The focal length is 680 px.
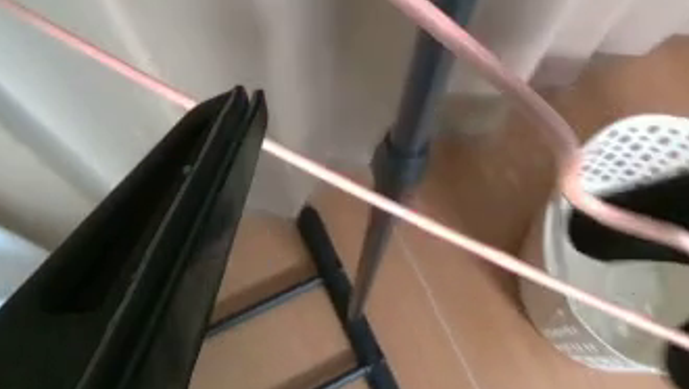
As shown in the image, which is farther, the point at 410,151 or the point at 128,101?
the point at 128,101

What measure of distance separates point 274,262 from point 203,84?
1.710 feet

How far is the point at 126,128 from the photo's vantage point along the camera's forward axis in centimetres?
68.9

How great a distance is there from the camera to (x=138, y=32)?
2.083 ft

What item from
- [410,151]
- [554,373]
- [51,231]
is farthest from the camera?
[554,373]

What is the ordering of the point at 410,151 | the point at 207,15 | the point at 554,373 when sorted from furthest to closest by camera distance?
the point at 554,373
the point at 207,15
the point at 410,151

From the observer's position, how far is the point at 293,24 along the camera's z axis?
62.7 centimetres

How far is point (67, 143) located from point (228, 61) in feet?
0.526

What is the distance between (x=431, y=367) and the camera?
1156 mm

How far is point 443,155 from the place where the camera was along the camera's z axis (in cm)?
127.4

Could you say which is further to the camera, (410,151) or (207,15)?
(207,15)

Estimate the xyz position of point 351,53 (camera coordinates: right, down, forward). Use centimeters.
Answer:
(1.0, -17.4, 83.8)

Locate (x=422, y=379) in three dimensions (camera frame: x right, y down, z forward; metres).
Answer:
(0.132, 0.301, 1.149)

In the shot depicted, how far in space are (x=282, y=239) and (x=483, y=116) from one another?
40.9 centimetres

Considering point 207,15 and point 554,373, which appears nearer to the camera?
point 207,15

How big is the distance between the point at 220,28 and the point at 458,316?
0.735 metres

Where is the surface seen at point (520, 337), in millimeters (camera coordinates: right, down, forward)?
(304, 245, 1172)

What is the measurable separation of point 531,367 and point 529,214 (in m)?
0.271

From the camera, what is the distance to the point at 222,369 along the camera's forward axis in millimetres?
1148

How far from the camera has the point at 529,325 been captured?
1.180 metres

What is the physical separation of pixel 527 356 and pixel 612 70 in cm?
60.3

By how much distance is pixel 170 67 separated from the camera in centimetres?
70.6

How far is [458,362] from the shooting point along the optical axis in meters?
1.159
